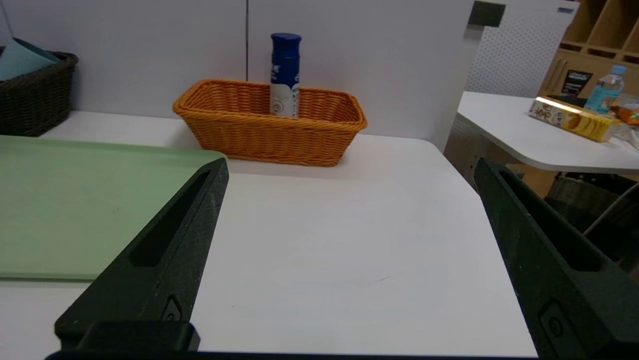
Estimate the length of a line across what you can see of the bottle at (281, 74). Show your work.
Actual span ~ 4.6 cm
Edges: (271, 74), (299, 75)
Span in the image = sqrt((299 - 271)**2 + (75 - 74)**2) = 28 px
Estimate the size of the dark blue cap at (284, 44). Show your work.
Actual span ~ 4.0 cm
Edges: (273, 44), (298, 45)
Span in the image = sqrt((298 - 273)**2 + (45 - 44)**2) = 25 px
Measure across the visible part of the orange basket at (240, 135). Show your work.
Actual span ~ 26.1 cm
Edges: (176, 113), (357, 131)
Span in the image = sqrt((357 - 176)**2 + (131 - 113)**2) = 182 px
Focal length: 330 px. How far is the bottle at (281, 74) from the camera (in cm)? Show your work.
Depth = focal length * actual span / span in the image = 330 * 4.6 / 28 = 54.2 cm
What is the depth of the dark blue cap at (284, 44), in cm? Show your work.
Depth = focal length * actual span / span in the image = 330 * 4.0 / 25 = 52.8 cm
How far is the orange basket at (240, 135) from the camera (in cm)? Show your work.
Depth = focal length * actual span / span in the image = 330 * 26.1 / 182 = 47.3 cm
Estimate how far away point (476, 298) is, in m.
0.329
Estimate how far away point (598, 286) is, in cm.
6.8
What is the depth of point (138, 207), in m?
0.393
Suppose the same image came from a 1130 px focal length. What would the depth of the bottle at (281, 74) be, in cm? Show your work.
Depth = focal length * actual span / span in the image = 1130 * 4.6 / 28 = 185.6 cm
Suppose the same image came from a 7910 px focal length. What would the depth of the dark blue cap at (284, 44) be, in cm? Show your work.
Depth = focal length * actual span / span in the image = 7910 * 4.0 / 25 = 1265.6 cm
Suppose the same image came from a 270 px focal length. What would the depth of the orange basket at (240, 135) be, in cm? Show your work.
Depth = focal length * actual span / span in the image = 270 * 26.1 / 182 = 38.7 cm
